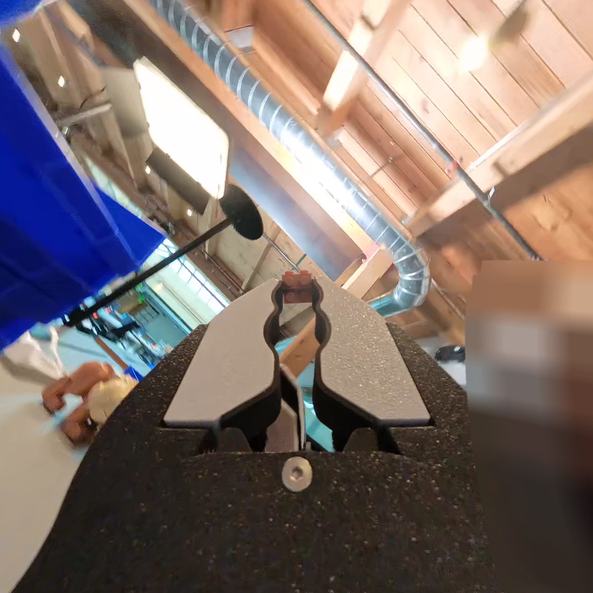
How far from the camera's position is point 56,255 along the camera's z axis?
0.22 metres

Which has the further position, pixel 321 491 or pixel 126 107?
pixel 126 107

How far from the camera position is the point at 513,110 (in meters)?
1.69

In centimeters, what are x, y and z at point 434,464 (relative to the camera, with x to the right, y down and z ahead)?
(3.0, 3.6, 5.4)

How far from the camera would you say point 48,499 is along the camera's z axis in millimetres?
208

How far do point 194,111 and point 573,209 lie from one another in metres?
2.49

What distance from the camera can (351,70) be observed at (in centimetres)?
182.7

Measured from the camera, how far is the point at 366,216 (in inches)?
79.69

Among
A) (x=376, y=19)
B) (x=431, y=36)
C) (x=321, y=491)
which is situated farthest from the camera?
(x=431, y=36)

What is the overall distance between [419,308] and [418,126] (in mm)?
1719

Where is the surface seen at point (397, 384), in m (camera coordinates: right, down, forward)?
(0.029, 0.025, 0.071)

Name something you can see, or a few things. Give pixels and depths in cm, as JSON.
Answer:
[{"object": "blue bin", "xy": [44, 209], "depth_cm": 18.5}, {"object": "small reddish-brown lego brick", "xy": [296, 291], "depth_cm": 13.8}, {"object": "white table", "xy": [24, 457], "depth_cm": 22.4}]

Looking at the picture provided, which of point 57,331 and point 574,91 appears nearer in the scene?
point 57,331

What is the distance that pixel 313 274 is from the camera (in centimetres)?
437.3

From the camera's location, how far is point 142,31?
102.36 inches

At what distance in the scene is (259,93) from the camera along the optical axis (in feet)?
6.43

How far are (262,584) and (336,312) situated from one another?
7.5cm

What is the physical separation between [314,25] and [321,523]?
10.070 ft
